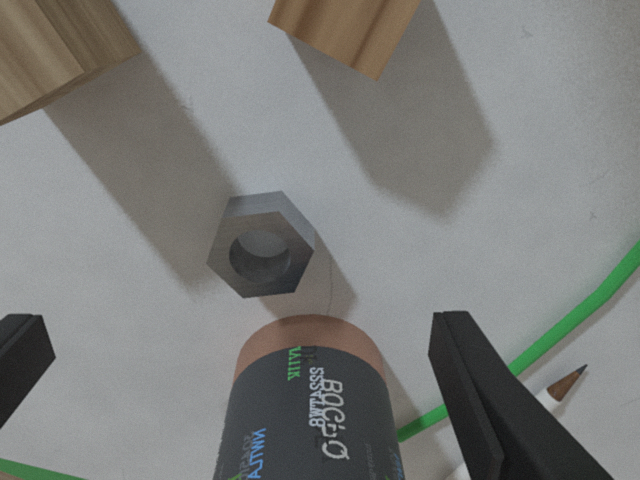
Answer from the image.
farther of the nut at (257, 268) and the cube at (56, 50): nut
distance camera to the spot at pixel (189, 390) (m): 0.162
the spot at pixel (520, 167) camera distance (m): 0.122
